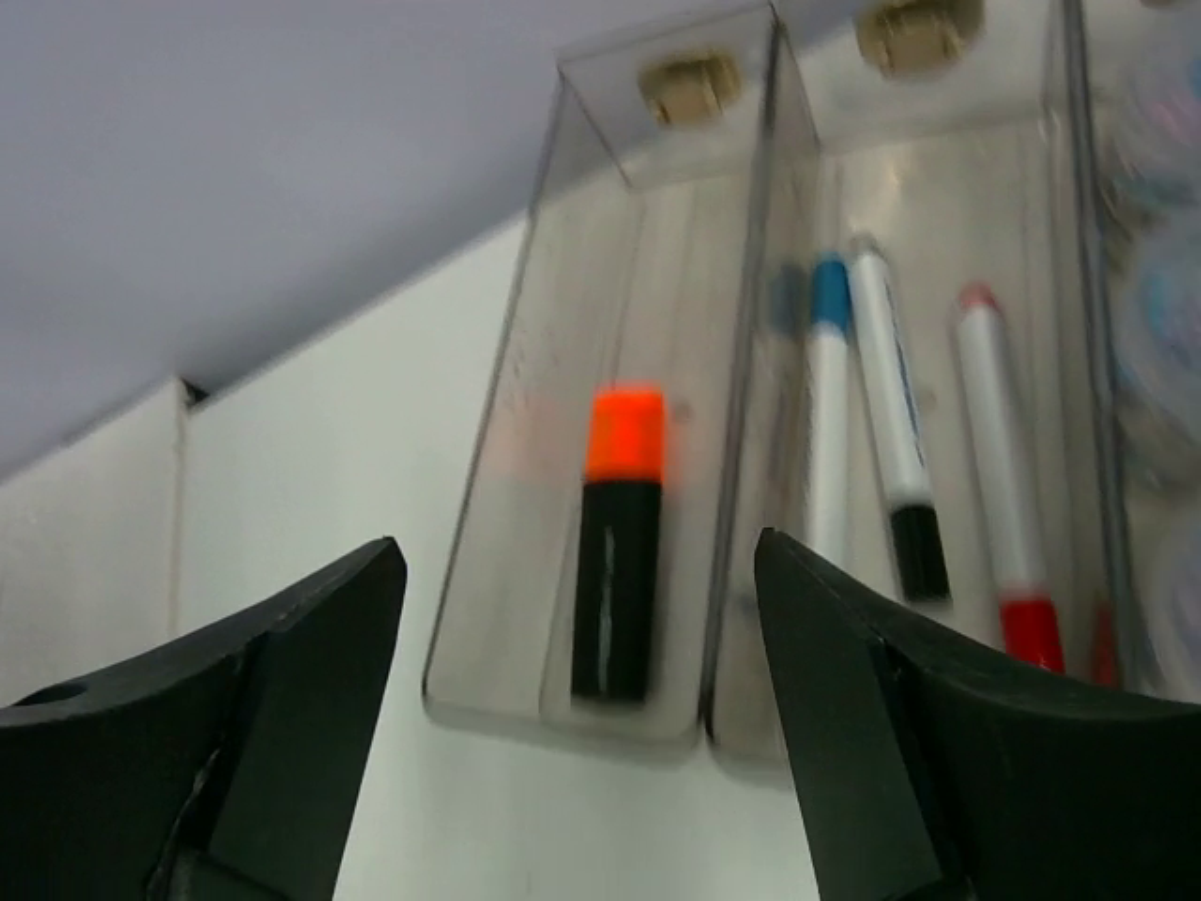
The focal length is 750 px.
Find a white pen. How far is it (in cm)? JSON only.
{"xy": [873, 299], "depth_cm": 24.0}
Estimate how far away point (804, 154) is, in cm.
25.5
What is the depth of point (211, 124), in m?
0.299
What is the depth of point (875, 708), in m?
0.084
